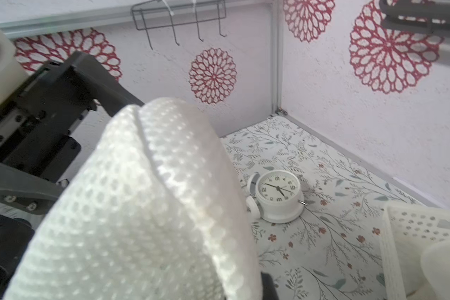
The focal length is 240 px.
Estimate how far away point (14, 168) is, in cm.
17.9
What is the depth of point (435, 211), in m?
0.42
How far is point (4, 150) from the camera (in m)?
0.19
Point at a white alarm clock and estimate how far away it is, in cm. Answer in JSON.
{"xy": [276, 191], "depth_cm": 53.5}
